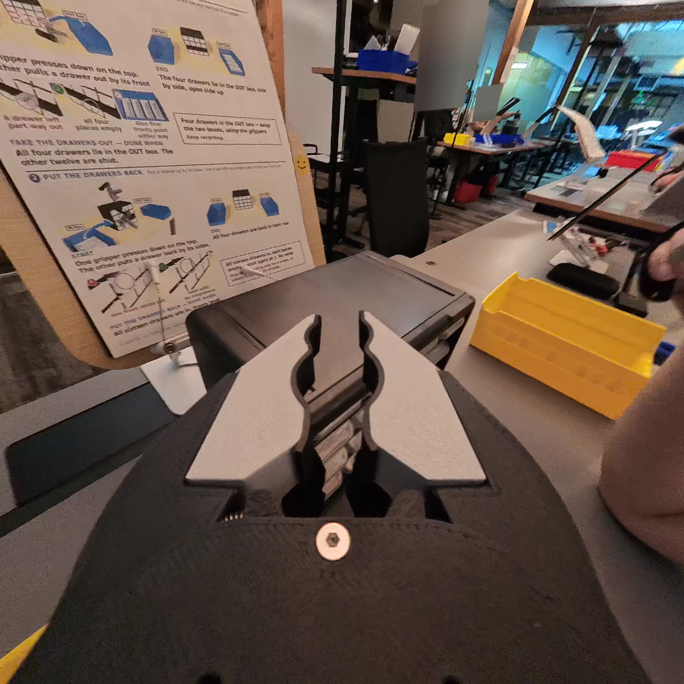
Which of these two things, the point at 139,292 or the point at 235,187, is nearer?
the point at 139,292

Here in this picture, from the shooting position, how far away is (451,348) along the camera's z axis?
0.373 metres

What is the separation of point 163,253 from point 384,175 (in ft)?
2.946

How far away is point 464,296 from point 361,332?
24.1cm

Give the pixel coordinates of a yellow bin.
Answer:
[555,344]

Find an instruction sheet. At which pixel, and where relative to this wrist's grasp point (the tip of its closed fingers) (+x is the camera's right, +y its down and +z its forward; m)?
(148, 166), offset (-0.192, -0.160, 0.133)

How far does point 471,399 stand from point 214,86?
41.9 cm

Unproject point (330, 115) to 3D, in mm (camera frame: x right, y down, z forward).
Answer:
(-189, -3684, 4678)

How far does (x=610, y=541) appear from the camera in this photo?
344mm

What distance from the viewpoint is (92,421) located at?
15.46 inches

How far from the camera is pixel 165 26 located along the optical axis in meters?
0.284

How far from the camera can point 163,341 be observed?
320 millimetres

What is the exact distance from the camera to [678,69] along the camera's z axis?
15.027ft

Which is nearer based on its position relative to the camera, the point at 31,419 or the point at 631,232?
the point at 31,419

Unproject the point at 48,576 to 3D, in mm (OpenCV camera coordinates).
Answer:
(-277, 221, 270)

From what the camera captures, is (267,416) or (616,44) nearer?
(267,416)

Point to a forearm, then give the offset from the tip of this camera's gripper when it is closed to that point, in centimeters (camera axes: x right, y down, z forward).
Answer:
(644, 481), offset (33.1, 16.7, 16.1)

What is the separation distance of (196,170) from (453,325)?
0.328 m

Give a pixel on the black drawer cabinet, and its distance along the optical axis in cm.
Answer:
[333,292], 30.1 cm

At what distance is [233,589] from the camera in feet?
0.147

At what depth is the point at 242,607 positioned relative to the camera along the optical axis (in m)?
0.043
